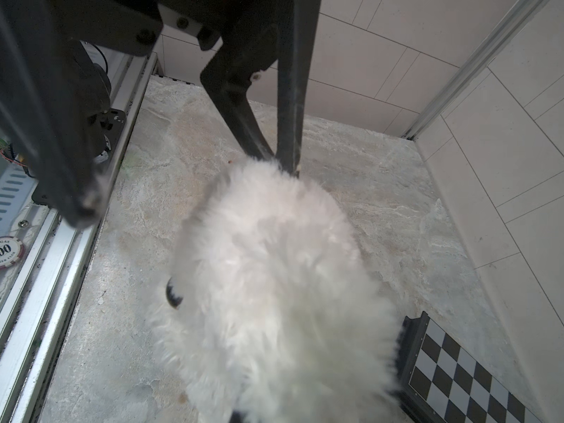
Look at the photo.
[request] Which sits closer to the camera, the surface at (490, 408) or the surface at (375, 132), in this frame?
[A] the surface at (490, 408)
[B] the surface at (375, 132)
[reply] A
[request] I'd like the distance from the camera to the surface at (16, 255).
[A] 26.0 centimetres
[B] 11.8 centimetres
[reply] A
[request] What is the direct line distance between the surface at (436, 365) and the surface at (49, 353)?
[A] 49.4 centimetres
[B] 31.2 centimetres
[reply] A
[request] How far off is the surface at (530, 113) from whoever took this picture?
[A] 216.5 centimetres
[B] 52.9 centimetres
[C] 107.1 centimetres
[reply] B
